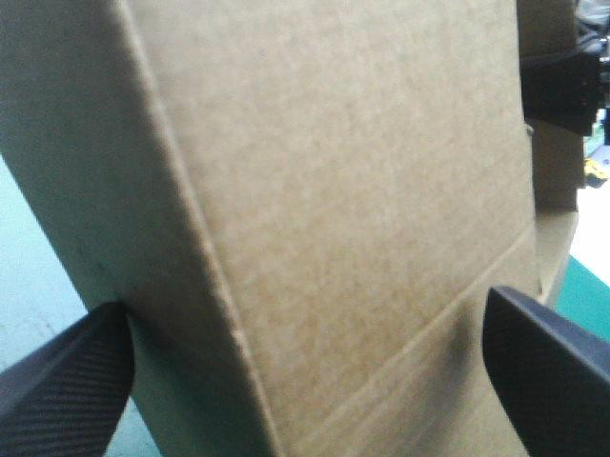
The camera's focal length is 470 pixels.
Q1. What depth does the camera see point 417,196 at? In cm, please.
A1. Approx. 11.2 cm.

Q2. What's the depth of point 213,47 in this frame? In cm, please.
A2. Approx. 7.4 cm.

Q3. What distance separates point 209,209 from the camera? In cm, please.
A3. Approx. 7.4 cm.

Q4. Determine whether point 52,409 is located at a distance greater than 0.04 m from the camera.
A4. Yep.

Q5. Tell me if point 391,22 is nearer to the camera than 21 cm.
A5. Yep.

